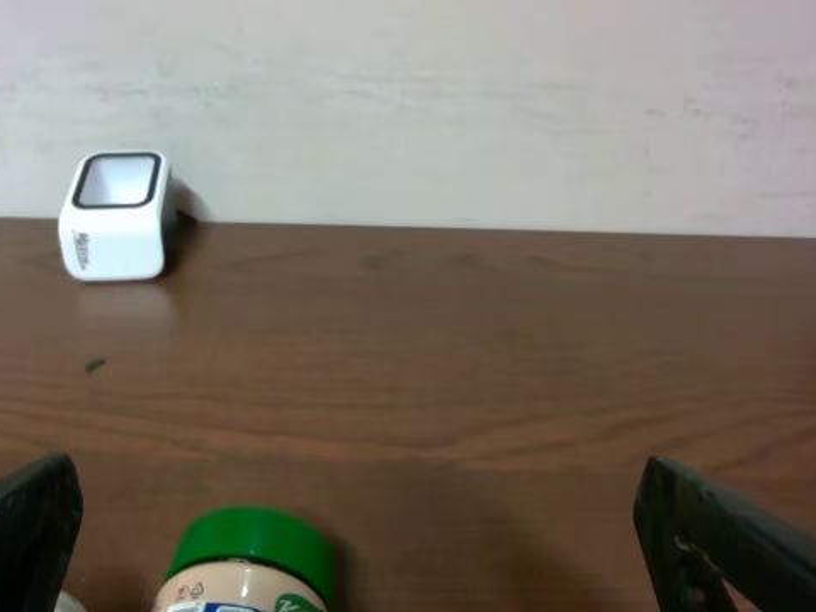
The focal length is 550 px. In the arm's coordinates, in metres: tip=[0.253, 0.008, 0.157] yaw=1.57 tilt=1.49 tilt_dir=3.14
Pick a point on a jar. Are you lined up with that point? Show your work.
Jar: at (252, 553)
Going straight down, the gripper lands: below the image
Gap right in the image: about -0.038 m
Gap up in the image: about 0.063 m
Image right, in the arm's axes = (cos(yaw), sin(yaw)) = (cos(1.57), sin(1.57)) = (0.001, 1.000)
Image up, in the arm's axes = (-sin(yaw), cos(yaw)) = (-1.000, 0.001)
Move = gap right * image right + gap up * image up = -0.038 * (0.001, 1.000) + 0.063 * (-1.000, 0.001) = (-0.063, -0.038) m
Target = tip + move = (0.253, 0.008) + (-0.063, -0.038) = (0.190, -0.030) m
Distance to move = sqrt((-0.063)^2 + (-0.038)^2) = 0.074 m
Lined up (within 0.02 m)? 0.074 >= 0.02, so no
